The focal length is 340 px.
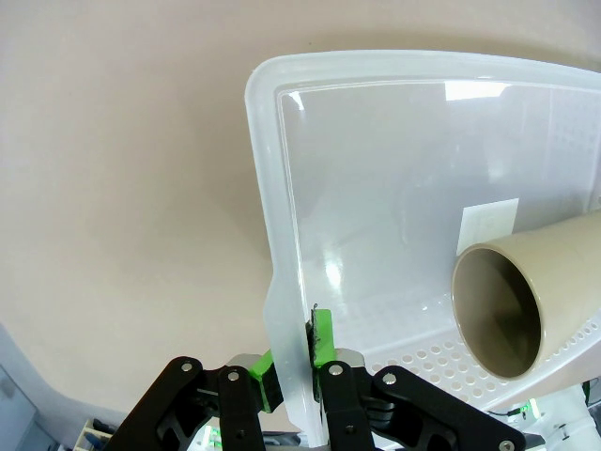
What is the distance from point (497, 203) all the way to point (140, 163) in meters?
0.252

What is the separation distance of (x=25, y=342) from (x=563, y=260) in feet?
1.984

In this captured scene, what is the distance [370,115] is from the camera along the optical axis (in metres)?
0.168

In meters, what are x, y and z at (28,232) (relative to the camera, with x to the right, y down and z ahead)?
(-0.269, 0.002, 0.261)

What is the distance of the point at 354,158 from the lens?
17.8 centimetres

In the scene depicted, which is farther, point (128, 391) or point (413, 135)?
point (128, 391)

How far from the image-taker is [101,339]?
1.070 ft

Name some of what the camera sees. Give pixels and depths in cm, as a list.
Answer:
- sticker (488, 226): 21.8 cm

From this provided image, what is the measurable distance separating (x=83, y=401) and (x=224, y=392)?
51.4 centimetres

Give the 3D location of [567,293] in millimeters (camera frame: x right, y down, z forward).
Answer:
(148, 35, 146)

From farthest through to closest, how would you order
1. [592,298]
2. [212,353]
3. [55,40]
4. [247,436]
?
[212,353]
[55,40]
[592,298]
[247,436]

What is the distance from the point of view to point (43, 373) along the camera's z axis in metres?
0.395

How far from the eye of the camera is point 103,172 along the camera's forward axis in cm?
22.7

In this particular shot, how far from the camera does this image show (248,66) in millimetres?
189

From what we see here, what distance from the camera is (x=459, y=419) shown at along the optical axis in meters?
0.075

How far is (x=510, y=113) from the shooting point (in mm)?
177

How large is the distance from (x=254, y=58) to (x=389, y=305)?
18.8cm

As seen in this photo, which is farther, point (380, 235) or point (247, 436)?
point (380, 235)
